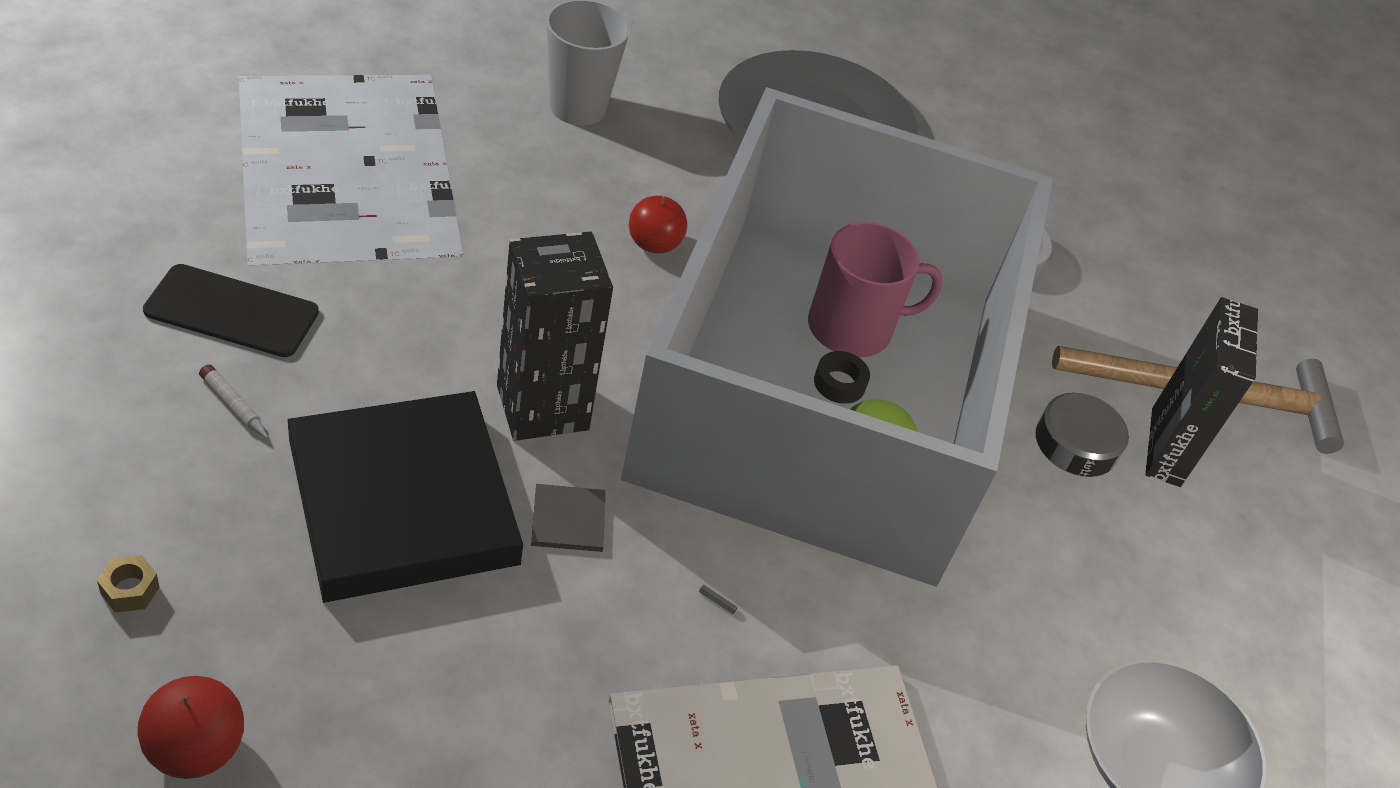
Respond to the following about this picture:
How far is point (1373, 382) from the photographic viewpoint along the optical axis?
1558 mm

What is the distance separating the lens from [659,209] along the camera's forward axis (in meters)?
1.467

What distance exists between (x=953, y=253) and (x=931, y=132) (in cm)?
27.3

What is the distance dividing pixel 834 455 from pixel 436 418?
0.356 meters

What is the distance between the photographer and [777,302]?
1.482 metres

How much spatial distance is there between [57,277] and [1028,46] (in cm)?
121.4

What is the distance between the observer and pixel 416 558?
117.3 centimetres

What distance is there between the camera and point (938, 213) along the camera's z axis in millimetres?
1475

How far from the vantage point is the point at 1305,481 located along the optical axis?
4.734ft

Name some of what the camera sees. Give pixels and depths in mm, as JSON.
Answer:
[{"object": "hammer", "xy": [1258, 394], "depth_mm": 1484}]

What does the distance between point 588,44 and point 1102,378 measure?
26.64 inches

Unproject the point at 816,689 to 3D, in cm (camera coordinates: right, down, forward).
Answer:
(9.6, 24.3, 117.7)

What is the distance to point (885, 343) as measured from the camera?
145.4cm

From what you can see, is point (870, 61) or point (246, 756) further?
point (870, 61)

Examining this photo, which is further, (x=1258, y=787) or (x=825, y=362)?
(x=825, y=362)

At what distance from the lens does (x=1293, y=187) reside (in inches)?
69.69

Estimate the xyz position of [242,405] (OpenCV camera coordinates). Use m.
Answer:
(-0.405, 0.010, 1.269)

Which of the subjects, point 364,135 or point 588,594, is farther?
point 364,135
